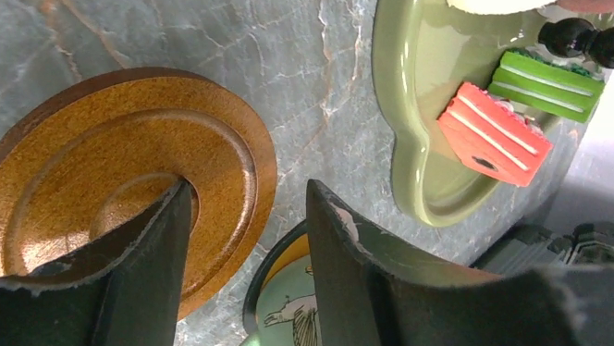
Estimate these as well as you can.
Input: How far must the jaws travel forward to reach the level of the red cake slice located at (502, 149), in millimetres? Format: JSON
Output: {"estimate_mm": 68}
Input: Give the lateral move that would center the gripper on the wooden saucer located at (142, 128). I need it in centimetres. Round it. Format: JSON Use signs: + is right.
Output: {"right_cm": -3}
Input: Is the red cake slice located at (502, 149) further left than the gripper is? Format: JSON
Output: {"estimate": false}
